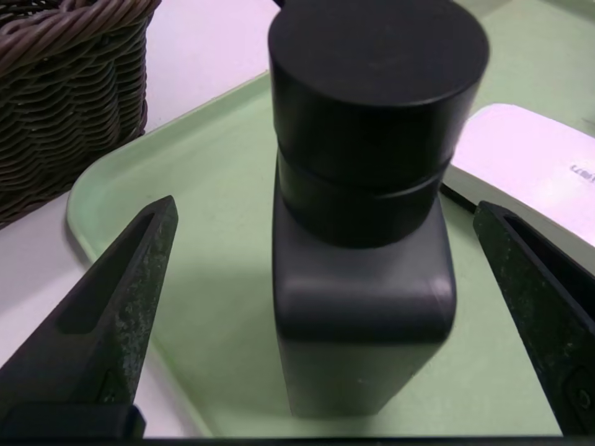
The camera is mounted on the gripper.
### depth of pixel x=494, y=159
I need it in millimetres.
187 millimetres.

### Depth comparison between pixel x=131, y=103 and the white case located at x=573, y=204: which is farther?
Farther: pixel x=131, y=103

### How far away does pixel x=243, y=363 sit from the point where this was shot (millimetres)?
163 millimetres.

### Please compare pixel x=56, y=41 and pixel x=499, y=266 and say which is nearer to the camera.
That's pixel x=499, y=266.

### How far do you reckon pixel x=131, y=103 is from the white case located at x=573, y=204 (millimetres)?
Somewhere around 210 millimetres.

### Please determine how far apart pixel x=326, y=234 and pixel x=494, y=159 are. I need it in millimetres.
It comes to 147 millimetres.

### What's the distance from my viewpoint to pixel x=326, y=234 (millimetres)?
About 74 millimetres from the camera.

